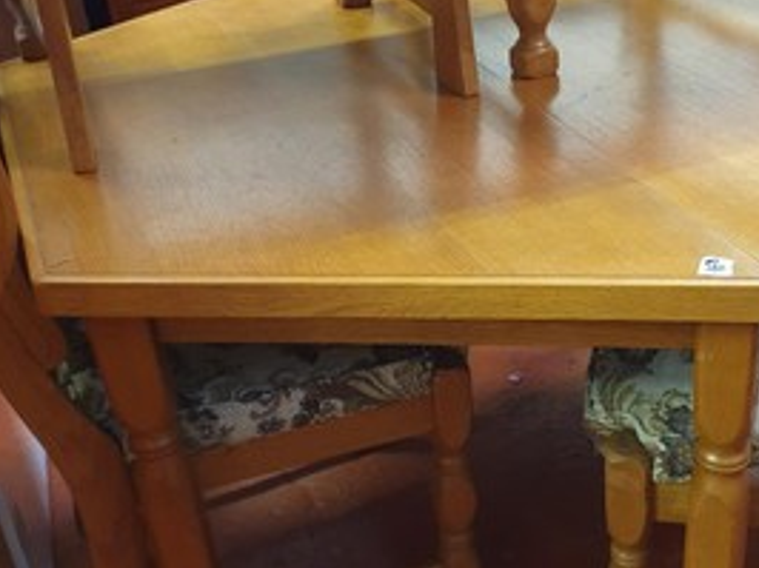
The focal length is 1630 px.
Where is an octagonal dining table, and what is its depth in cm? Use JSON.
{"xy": [475, 215], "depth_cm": 173.2}
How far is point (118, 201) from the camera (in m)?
1.785
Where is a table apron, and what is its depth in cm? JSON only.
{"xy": [435, 335], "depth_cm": 171.3}
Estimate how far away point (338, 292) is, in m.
1.631
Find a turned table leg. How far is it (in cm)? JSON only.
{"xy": [717, 538], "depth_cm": 177.5}
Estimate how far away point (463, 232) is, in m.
1.701
